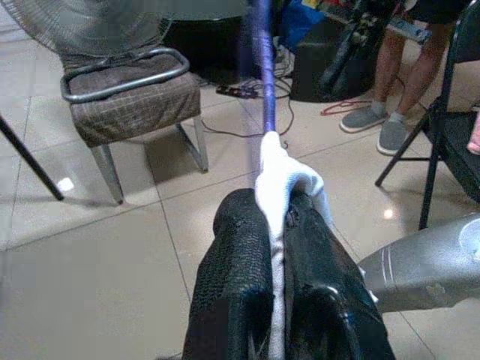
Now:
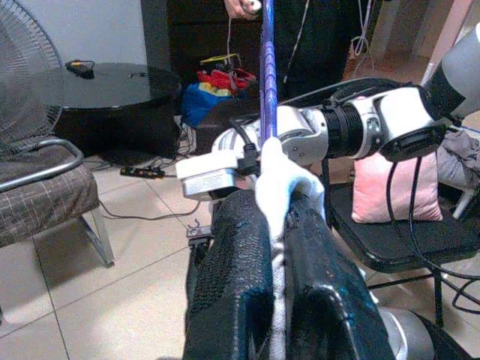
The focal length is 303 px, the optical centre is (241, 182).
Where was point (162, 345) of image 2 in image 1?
hidden
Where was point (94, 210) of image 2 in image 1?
[196, 117]
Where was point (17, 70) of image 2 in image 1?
out of view
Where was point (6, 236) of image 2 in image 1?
[128, 130]
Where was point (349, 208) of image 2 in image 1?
[467, 137]
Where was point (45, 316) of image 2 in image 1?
[153, 203]
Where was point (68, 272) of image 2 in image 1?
[171, 172]
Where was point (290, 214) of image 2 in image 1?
on the gripper
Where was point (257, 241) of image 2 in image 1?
on the gripper
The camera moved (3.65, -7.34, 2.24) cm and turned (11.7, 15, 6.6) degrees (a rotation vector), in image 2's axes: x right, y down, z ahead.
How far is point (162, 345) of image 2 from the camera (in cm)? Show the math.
Same point in image 1: hidden, so can't triangulate
Depth ≈ 92.7 cm
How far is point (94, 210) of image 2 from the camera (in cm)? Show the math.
Same point in image 1: (196, 117)
Lens distortion: small
Corrected for the turn = (196, 117) rotated by (-11.7, -15, -6.6) degrees = (107, 188)
Parallax in y = 188 − 210 = -22 px
Pixels from centre = 188 − 182 = 6 px
Depth = (focal length × move down − pixels from centre × move ahead) ÷ parallax = (303 × (-7.34) − 6 × 2.24) ÷ (-22) = (-2224.02 − 13.44) ÷ (-22) = -2237.46 ÷ (-22) = 101.7 cm
